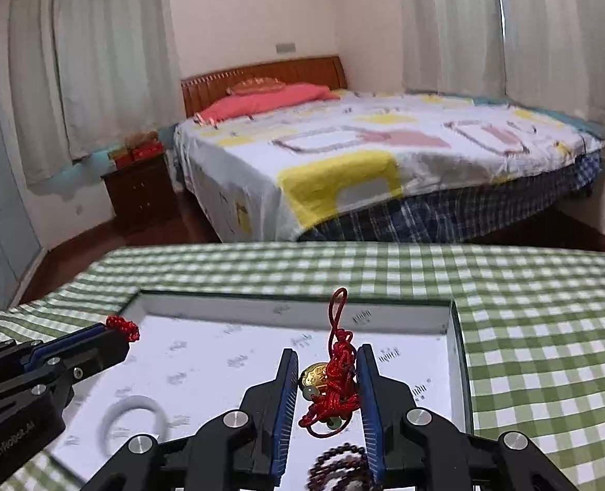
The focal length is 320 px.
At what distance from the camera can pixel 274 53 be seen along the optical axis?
91.51 inches

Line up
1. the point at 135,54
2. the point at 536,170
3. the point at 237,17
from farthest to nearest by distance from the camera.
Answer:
the point at 237,17
the point at 135,54
the point at 536,170

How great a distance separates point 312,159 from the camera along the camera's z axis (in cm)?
54.8

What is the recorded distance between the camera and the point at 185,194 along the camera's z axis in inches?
90.43

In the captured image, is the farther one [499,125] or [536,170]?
[499,125]

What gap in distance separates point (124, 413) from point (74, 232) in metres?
2.532

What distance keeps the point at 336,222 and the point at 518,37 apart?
1.494 m

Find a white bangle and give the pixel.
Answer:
(131, 416)

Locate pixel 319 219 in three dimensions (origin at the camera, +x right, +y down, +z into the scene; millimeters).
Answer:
(26, -40, 489)

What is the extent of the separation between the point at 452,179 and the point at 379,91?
6.589ft

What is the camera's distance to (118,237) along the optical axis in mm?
2028

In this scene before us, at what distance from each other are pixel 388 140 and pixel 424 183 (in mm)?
134

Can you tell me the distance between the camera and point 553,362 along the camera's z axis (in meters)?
0.190

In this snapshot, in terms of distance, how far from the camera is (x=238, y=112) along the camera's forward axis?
1.861m

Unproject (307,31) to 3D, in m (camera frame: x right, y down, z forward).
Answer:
(0.003, -1.889, 2.355)

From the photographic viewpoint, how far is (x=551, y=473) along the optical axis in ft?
0.135

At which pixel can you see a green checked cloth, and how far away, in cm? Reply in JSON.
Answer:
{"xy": [583, 346], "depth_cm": 19.1}

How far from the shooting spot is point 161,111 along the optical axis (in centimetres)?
202.7

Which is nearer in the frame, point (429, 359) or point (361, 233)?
point (429, 359)
